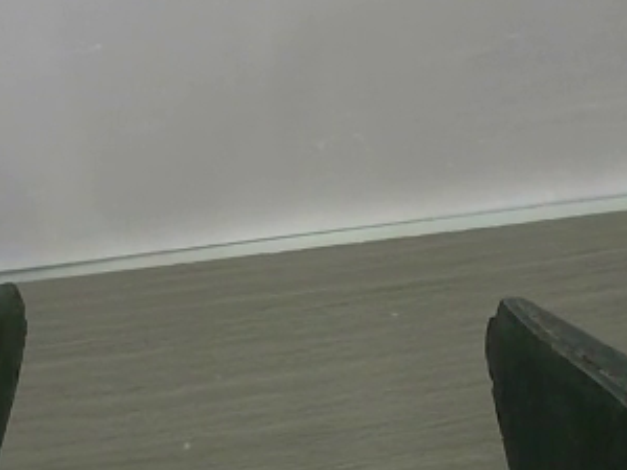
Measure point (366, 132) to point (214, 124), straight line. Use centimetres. I get 11.1 cm.
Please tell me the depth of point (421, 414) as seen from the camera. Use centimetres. 54.1 cm.
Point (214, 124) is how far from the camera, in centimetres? I'd say 57.0 cm.
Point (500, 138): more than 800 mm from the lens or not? no
